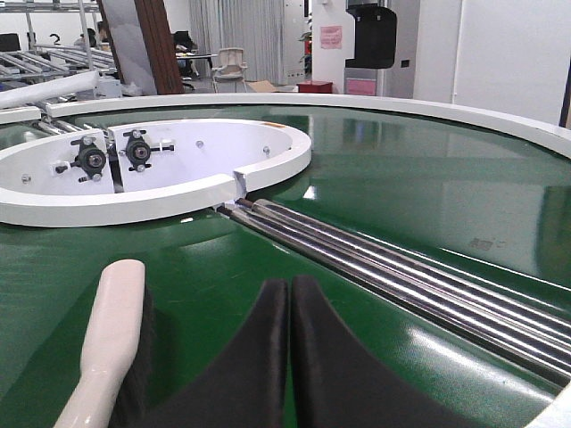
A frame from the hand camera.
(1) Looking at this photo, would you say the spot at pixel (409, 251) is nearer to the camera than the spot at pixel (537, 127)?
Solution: yep
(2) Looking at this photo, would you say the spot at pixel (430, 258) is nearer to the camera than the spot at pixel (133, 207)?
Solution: yep
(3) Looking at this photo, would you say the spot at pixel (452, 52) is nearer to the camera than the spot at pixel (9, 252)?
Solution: nope
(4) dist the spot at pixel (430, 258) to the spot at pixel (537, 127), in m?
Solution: 0.660 m
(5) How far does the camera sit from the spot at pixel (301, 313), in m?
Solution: 0.100 m
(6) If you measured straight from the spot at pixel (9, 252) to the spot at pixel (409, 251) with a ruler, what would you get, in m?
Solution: 0.492 m
